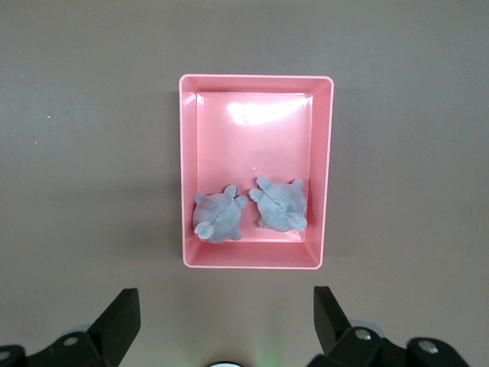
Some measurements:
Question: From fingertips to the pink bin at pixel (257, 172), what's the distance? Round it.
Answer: Approximately 43 centimeters.

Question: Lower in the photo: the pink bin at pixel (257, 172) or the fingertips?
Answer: The fingertips.

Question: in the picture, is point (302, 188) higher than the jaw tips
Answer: Yes.

